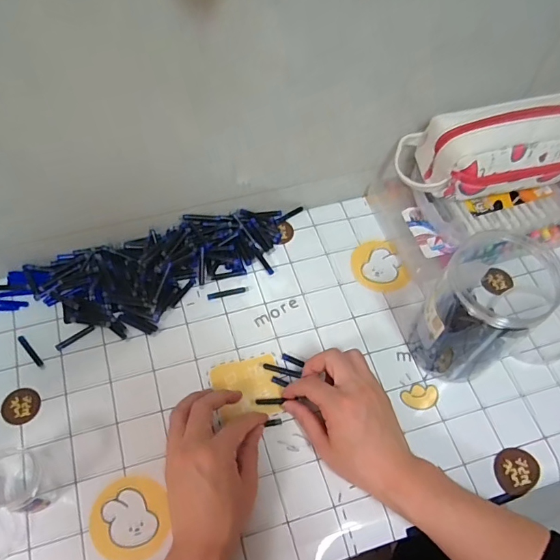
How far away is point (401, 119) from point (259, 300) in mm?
284

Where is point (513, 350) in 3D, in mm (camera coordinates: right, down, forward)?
(276, 85, 534)

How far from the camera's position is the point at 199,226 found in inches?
23.33

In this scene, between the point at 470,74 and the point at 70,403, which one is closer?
the point at 70,403

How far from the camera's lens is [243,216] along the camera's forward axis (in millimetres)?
613

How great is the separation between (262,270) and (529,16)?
400 mm

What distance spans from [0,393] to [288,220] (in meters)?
0.41

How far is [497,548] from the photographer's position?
360mm

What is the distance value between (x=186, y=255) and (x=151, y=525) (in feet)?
1.02

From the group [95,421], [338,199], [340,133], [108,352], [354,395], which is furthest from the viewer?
[338,199]

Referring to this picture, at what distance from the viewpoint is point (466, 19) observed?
50.1 centimetres

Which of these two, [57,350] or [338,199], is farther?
[338,199]

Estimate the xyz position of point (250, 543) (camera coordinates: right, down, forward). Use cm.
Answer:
(-2.8, 25.4, 41.2)

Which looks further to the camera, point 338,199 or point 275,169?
point 338,199

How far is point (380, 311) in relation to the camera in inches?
22.11

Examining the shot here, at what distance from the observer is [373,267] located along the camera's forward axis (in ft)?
1.97

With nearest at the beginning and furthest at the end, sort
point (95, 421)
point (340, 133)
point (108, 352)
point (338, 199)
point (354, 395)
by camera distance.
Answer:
point (354, 395) < point (95, 421) < point (108, 352) < point (340, 133) < point (338, 199)

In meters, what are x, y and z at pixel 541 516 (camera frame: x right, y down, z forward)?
(0.777, 0.704, 1.278)

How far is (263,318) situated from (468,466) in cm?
28.2

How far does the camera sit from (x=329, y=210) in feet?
2.14

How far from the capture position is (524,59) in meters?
0.57

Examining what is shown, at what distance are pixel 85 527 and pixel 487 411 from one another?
439mm

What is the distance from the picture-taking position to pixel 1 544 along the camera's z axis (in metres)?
0.40
